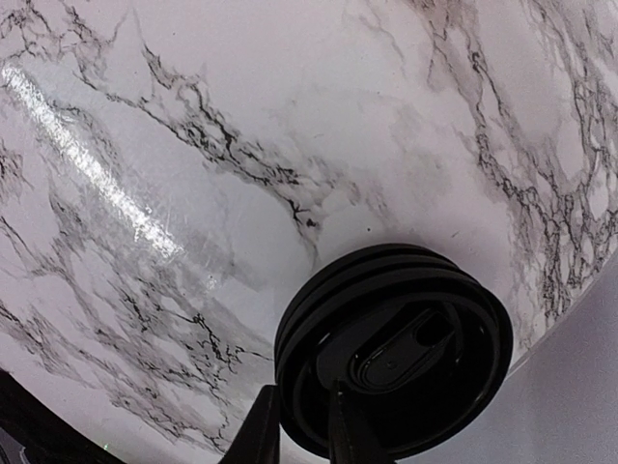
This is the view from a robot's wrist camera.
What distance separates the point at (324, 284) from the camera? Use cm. 12.8 centimetres
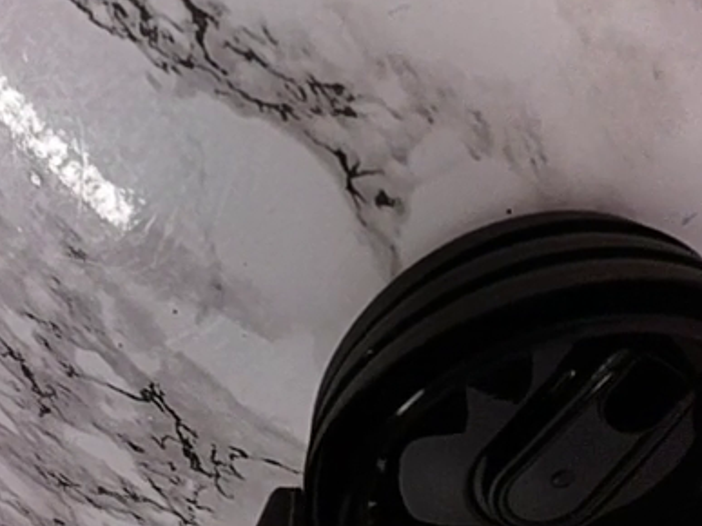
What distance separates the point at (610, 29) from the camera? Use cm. 10.3 centimetres
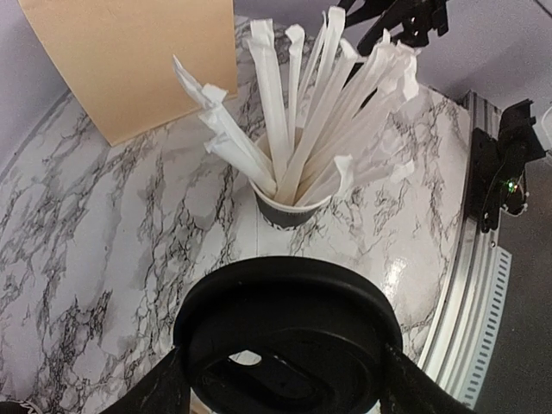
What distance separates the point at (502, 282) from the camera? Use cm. 35.3 centimetres
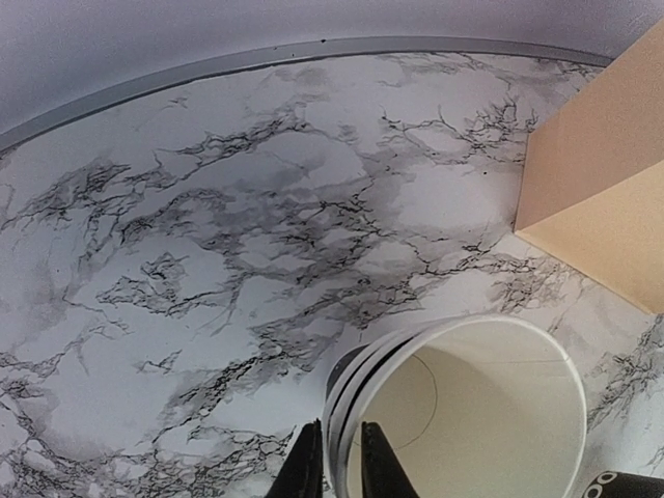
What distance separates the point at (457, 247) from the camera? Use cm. 25.2 centimetres
